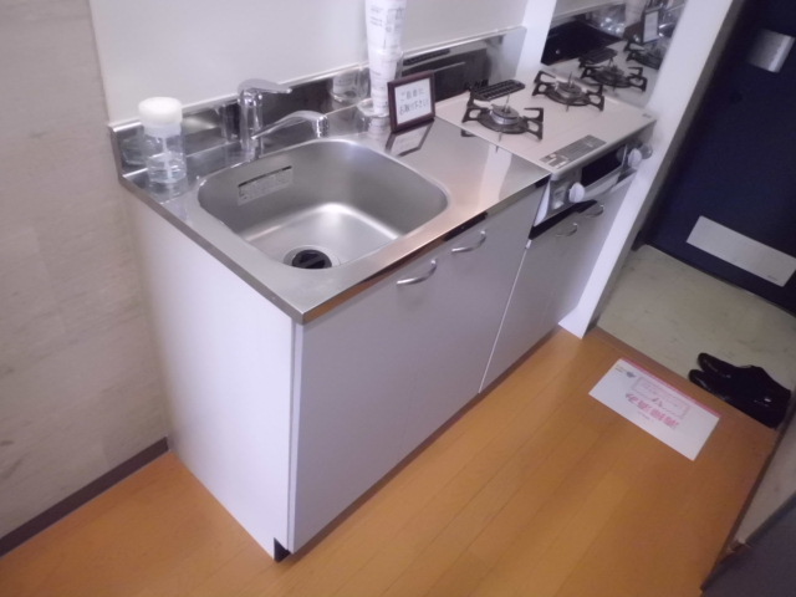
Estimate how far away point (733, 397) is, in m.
2.034
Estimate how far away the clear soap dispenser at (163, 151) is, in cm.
105.8
